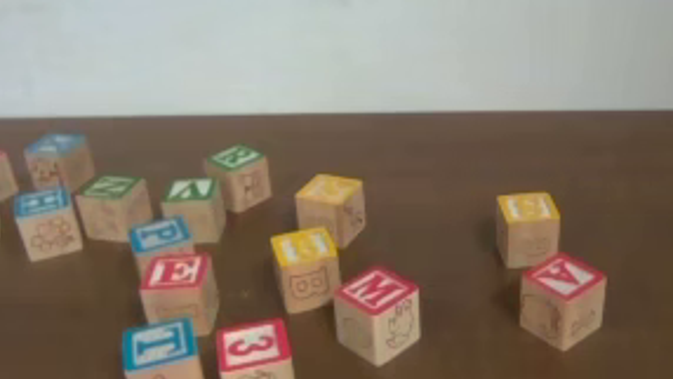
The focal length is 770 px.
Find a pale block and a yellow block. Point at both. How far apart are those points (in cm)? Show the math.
Pale block: pixel (561, 283), depth ≈ 36.6 cm
Yellow block: pixel (300, 248), depth ≈ 39.9 cm
Offset across the image ≈ 13.1 cm
Depth offset = 39.9 − 36.6 = 3.3 cm
Total distance = √(offset across the image² + depth offset²) = √(13.1² + 3.3²) = 13.5 cm
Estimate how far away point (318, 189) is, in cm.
44.9
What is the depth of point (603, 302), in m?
0.375
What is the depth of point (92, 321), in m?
0.400
